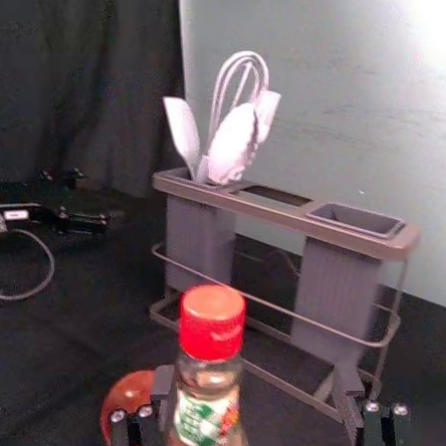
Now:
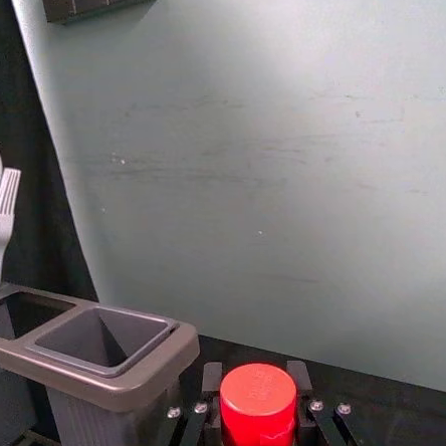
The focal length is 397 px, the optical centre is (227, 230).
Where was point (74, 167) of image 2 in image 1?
[191, 104]
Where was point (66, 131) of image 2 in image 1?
[191, 69]
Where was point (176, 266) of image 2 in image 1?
hidden
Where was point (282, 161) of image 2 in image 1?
[400, 130]
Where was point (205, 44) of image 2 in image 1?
[352, 9]
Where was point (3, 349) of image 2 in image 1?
[287, 214]
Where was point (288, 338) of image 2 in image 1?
hidden
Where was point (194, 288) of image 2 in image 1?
[282, 233]
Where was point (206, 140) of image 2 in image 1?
[329, 99]
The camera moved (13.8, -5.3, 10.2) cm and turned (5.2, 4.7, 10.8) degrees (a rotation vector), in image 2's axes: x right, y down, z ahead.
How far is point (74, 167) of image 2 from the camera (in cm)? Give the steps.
In image 1: (191, 104)
Lens distortion: small
With the camera's turn undone = (191, 104) rotated by (-5.2, -4.7, -10.8) degrees = (140, 153)
Disparity in x = 140 − 74 = 66 px
Pixels from centre = 140 − 227 = -87 px
Depth = (focal length × move right − pixels from centre × move ahead) / disparity = (397 × 13.8 − (-87) × 10.2) / 66 = (5478.6 − (-887.4)) / 66 = 6366 / 66 = 96.5 cm
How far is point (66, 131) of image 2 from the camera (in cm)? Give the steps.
In image 1: (191, 69)
Lens distortion: small
With the camera's turn undone = (191, 69) rotated by (-5.2, -4.7, -10.8) degrees = (134, 120)
Disparity in x = 134 − 66 = 68 px
Pixels from centre = 134 − 227 = -93 px
Depth = (focal length × move right − pixels from centre × move ahead) / disparity = (397 × 13.8 − (-93) × 10.2) / 68 = (5478.6 − (-948.6)) / 68 = 6427.2 / 68 = 94.5 cm
